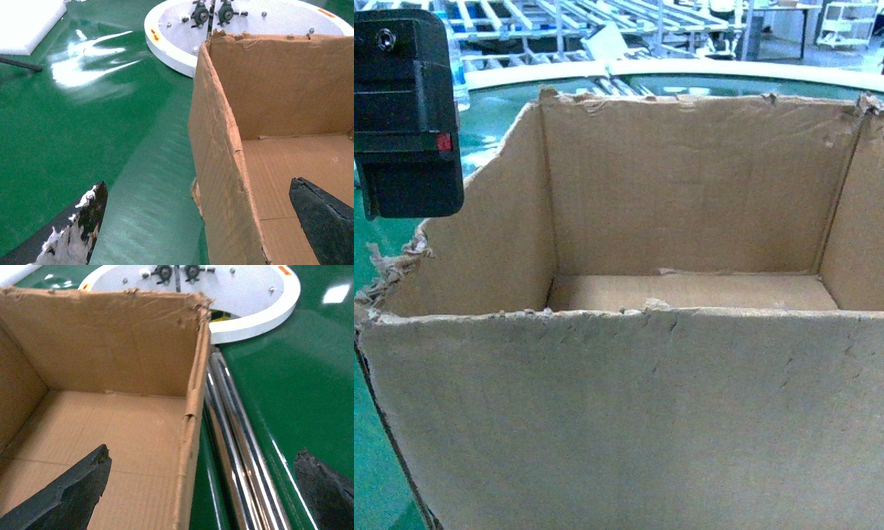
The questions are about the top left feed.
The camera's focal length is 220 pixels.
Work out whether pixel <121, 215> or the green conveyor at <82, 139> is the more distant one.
The green conveyor at <82, 139>, by depth.
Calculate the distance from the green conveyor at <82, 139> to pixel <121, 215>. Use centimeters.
Looks like 17.4 centimeters.
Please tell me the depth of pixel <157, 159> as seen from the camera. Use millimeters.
389 millimeters.
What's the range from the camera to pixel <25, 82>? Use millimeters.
Maybe 520 millimeters.
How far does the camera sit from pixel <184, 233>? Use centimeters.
I'd estimate 31.0 centimeters.
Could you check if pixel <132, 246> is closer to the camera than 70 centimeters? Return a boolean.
true
